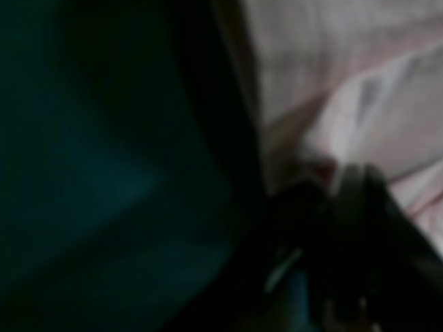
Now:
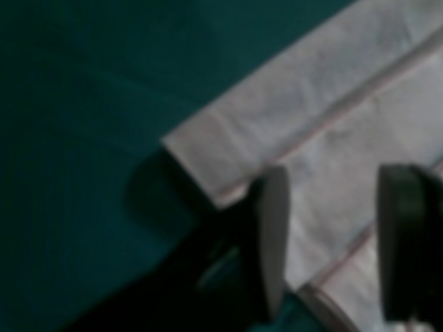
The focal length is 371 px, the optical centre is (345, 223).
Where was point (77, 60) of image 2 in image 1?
out of view
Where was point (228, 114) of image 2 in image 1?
out of view
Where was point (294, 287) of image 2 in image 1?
hidden
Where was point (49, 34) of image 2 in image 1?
out of view
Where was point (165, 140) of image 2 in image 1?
out of view
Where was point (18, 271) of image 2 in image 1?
out of view
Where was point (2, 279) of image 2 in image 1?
out of view
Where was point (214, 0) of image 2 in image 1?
out of view
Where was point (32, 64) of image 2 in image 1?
out of view
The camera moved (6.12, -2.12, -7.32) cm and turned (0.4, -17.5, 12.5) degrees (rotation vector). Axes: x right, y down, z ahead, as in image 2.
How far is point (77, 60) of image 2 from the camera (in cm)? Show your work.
In image 1: out of view, so can't triangulate
Estimated depth: about 14.5 cm
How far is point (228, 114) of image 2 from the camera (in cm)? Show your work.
In image 1: out of view, so can't triangulate
Estimated depth: about 17.0 cm
